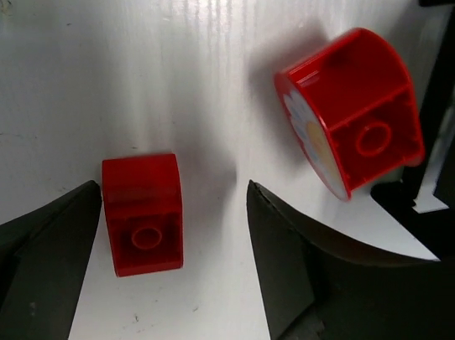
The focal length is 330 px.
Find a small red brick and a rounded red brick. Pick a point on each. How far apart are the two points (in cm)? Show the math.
Small red brick: at (142, 214), depth ≈ 13.4 cm
Rounded red brick: at (350, 110), depth ≈ 10.7 cm
Offset in the image plane ≈ 8.2 cm
Depth offset = 13.4 − 10.7 = 2.7 cm
Straight-line distance = √(offset in the image plane² + depth offset²) = √(8.2² + 2.7²) = 8.6 cm
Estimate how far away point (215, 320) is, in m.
0.22
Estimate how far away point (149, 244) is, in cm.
14.6
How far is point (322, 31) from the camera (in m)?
0.14
